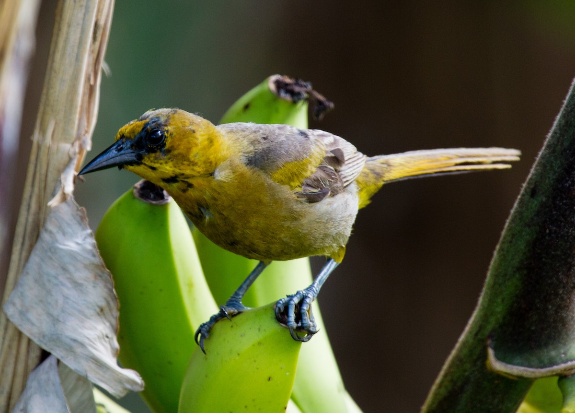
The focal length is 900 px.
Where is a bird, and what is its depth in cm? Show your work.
Pixel: (272, 191)
Opposite edges: (78, 173), (510, 167)
Apparent size = √((510 - 78)² + (173 - 167)²) = 432 px
Physical size ≈ 18.7 cm
Distance from the camera = focal length · physical size / apparent size = 900 · 18.7 / 432 = 39.0 cm
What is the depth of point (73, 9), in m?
0.310
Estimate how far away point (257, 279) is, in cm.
40.0
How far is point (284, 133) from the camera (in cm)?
40.6
